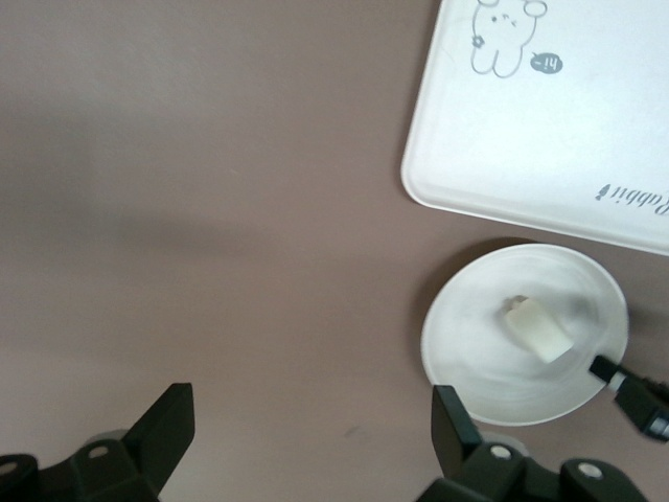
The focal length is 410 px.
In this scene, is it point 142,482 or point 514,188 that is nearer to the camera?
point 142,482

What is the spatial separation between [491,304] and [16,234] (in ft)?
1.593

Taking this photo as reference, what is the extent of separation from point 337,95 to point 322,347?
9.96 inches

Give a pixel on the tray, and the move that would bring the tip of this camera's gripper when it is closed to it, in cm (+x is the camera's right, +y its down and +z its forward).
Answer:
(555, 116), offset (20.5, -18.6, 19.5)

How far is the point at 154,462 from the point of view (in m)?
0.120

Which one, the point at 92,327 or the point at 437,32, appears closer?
the point at 437,32

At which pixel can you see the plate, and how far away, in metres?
(470,335), 0.427 metres

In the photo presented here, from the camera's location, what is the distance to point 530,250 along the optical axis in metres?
0.391

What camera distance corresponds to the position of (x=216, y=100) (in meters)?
0.362

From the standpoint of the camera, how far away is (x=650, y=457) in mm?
475

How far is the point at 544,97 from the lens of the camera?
354mm

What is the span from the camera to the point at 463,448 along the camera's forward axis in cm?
11.3

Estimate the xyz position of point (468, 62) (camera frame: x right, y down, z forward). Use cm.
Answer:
(11.2, -16.6, 34.5)

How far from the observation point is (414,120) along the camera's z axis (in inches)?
14.13

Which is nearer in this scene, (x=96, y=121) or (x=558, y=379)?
(x=96, y=121)

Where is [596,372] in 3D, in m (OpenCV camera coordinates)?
(0.258, 0.117, 0.401)

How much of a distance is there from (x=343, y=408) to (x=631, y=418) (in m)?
0.272

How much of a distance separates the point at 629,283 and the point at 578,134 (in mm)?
166

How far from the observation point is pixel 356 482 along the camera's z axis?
0.490m

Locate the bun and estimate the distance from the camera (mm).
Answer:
[539,331], 393 mm
